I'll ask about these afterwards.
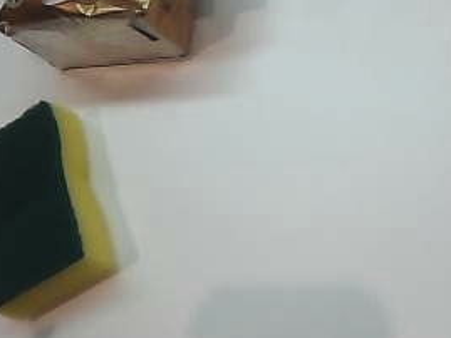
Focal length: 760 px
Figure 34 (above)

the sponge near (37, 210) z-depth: 420 mm
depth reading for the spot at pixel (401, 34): 362 mm
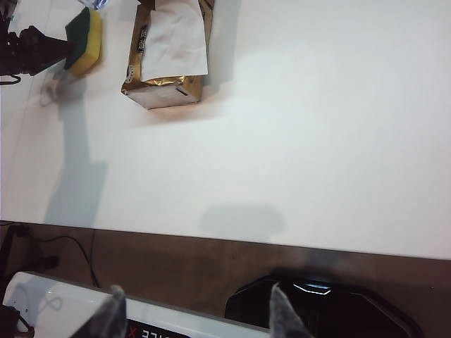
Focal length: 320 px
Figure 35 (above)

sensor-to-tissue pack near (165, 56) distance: 399 mm
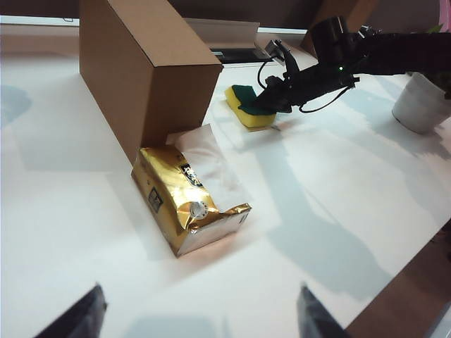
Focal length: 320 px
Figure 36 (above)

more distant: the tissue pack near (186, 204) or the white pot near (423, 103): The white pot
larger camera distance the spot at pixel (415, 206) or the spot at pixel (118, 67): The spot at pixel (415, 206)
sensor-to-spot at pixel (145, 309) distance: 338 mm
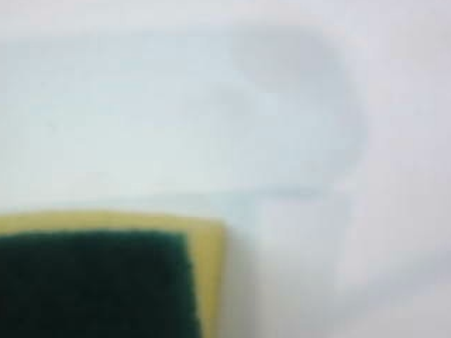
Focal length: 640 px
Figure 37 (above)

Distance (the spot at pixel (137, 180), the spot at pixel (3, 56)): 37 mm
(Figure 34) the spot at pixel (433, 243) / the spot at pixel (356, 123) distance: 72 mm
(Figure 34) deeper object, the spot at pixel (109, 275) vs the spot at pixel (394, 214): The spot at pixel (109, 275)
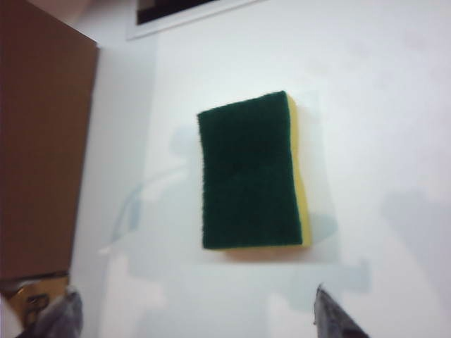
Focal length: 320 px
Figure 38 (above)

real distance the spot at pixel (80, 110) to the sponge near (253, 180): 207 mm
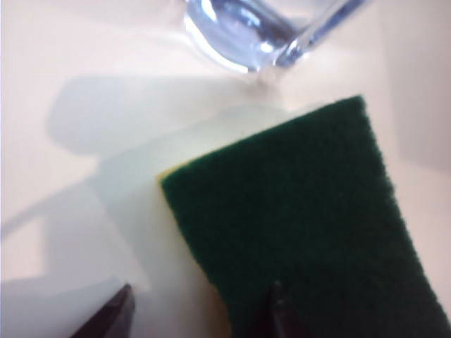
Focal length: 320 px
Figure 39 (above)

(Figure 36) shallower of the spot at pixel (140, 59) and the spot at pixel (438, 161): The spot at pixel (140, 59)
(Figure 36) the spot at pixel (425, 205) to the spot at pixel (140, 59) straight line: 619 mm
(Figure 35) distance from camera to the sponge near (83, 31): 563 mm
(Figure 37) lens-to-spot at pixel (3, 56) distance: 120 mm
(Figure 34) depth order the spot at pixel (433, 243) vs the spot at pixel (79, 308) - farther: The spot at pixel (79, 308)
